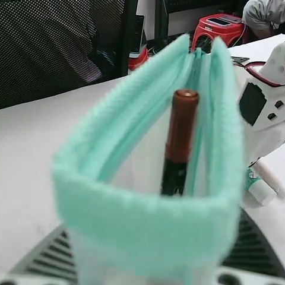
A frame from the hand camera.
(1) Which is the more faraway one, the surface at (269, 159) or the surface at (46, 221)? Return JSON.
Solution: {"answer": "surface at (269, 159)"}
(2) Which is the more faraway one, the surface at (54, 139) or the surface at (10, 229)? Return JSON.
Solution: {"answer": "surface at (54, 139)"}
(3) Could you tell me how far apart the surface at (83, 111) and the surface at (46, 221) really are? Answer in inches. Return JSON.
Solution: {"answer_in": 7.4}
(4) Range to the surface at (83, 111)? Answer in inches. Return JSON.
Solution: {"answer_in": 15.9}
